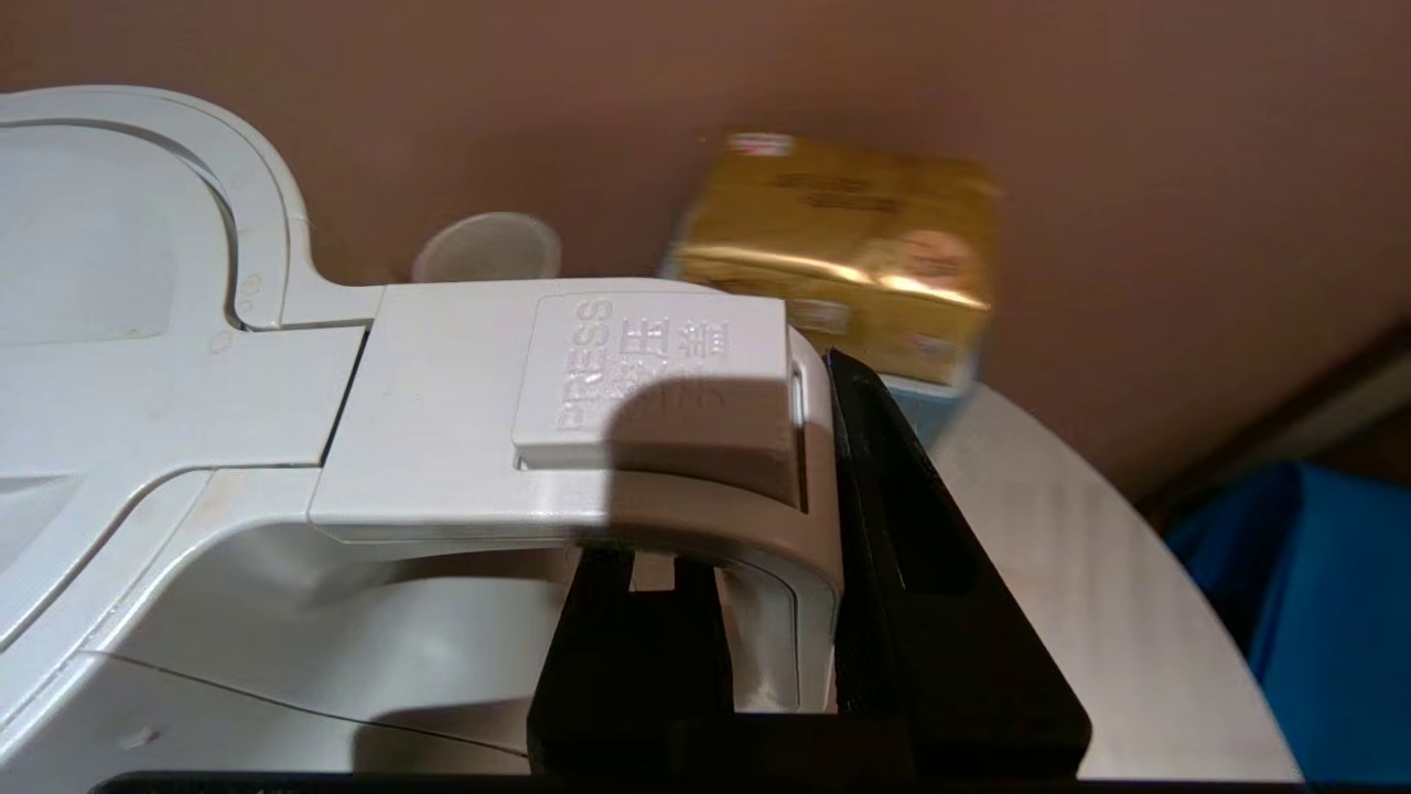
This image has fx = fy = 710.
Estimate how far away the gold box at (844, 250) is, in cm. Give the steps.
Physical size ≈ 12.9 cm
Edge pixels: (688, 218), (991, 281)
Apparent size = √((991 - 688)² + (281 - 218)²) = 309 px
Distance from the camera = focal length · physical size / apparent size = 710 · 12.9 / 309 = 29.6 cm
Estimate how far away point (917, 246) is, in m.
0.292
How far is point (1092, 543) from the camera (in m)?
0.384
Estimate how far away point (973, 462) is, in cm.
41.3
